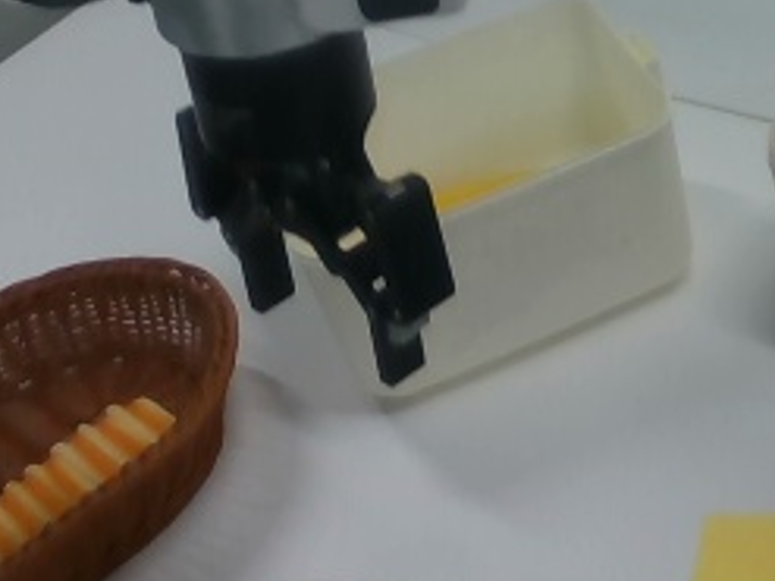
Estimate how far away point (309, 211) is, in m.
0.796
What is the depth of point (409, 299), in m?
0.781
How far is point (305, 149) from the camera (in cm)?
77.2
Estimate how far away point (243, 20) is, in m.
0.733
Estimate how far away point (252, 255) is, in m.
0.869
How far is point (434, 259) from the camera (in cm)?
78.8
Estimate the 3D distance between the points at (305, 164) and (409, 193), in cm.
4.8
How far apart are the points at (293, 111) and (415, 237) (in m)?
0.073
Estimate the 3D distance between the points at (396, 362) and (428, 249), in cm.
6.4
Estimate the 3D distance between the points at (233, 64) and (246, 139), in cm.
3.1
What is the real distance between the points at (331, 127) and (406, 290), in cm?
7.4
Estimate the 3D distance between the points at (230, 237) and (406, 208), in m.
0.129
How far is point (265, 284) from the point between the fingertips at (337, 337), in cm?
4.6
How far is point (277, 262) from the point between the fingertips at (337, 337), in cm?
4.9
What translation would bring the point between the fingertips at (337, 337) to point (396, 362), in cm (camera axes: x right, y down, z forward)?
3.2, 0.5, -4.3
